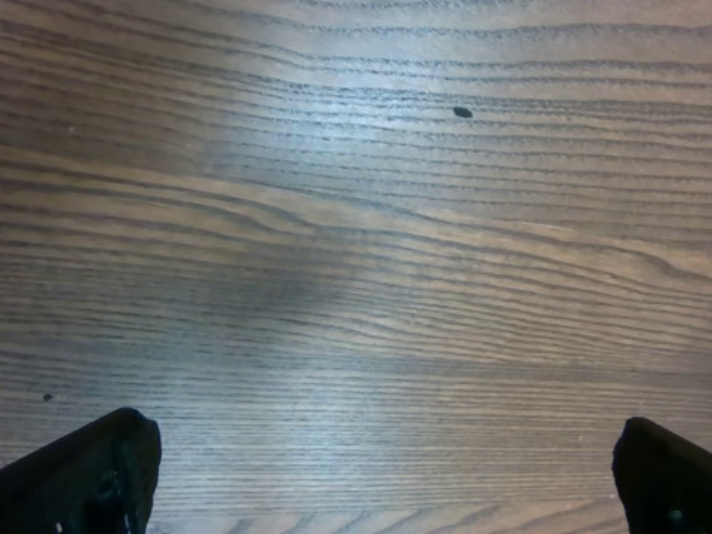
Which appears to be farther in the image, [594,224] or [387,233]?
[594,224]

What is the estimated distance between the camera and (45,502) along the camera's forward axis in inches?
2.77

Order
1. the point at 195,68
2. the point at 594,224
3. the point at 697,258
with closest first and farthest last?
the point at 195,68 → the point at 594,224 → the point at 697,258

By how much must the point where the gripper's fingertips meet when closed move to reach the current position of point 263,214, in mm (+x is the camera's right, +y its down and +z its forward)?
(-42, -55, 102)

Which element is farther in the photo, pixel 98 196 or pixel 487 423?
pixel 487 423

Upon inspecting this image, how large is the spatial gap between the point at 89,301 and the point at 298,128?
10.6 centimetres

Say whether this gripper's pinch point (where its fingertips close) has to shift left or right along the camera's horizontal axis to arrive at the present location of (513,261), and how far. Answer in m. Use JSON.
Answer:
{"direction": "right", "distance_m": 0.072}

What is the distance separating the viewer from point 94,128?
17.5 cm

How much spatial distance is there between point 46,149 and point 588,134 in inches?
8.71

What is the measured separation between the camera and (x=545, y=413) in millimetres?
263

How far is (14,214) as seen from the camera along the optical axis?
0.178m

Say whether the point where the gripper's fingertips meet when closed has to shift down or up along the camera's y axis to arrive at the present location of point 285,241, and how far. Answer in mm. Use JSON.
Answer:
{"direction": "up", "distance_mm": 45}

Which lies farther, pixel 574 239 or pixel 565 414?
pixel 565 414

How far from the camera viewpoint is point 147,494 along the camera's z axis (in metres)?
0.100

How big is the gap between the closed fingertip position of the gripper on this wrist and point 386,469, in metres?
0.171

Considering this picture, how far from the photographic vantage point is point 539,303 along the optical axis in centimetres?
23.9

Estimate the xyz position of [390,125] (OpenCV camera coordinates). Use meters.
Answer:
(0.015, -0.058, 0.197)

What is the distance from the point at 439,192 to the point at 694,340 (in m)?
0.192

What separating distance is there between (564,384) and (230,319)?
181 mm

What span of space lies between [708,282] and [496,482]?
0.547 feet

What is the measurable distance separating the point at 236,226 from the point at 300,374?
7.4 cm

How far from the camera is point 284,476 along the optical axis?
0.778 feet

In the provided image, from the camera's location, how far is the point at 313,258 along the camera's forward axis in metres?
0.207

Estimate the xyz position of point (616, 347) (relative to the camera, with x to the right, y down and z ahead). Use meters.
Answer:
(0.146, 0.045, 0.260)

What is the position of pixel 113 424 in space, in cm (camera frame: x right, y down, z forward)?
(-4.3, 2.8, 8.8)

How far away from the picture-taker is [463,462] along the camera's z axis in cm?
26.0

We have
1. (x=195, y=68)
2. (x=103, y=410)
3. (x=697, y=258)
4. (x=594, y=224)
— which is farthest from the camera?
(x=697, y=258)
